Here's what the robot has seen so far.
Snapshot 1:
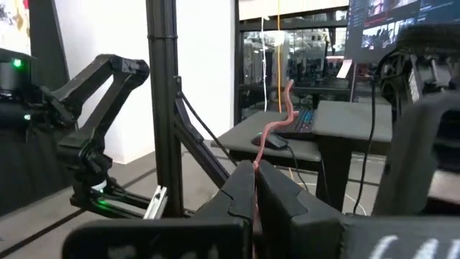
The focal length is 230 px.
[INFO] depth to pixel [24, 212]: 5.8 feet.
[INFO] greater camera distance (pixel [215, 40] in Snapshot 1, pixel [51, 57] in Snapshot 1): Pixel [215, 40] in Snapshot 1.
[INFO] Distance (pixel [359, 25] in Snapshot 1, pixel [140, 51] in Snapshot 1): 7.4 feet.
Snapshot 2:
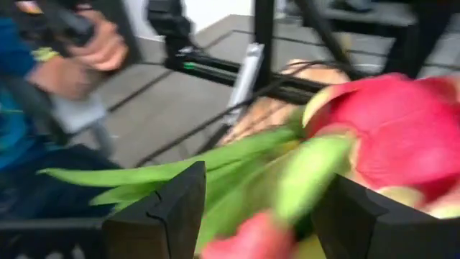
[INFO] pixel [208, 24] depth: 10.0 feet.
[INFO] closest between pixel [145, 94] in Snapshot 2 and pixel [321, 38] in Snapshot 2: Pixel [321, 38] in Snapshot 2.
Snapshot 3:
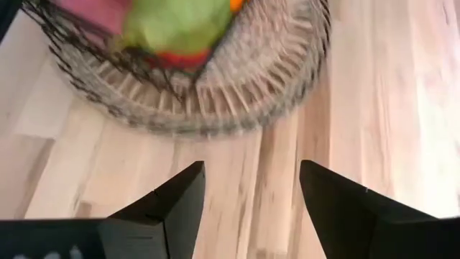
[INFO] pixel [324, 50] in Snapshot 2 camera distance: 1.2 feet.
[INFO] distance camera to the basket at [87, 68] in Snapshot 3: 0.9 feet.
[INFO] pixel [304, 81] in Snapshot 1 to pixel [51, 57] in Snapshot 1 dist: 9.3 feet.
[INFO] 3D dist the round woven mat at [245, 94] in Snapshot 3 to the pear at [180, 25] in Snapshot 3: 0.5 feet.
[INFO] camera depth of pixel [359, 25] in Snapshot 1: 2.9 feet.
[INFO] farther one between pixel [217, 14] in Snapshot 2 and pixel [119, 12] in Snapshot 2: Pixel [217, 14] in Snapshot 2.
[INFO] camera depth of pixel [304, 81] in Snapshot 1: 10.7 feet.
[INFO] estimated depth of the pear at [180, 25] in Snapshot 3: 0.5 feet.
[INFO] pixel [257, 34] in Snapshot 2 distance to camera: 1.3 feet.
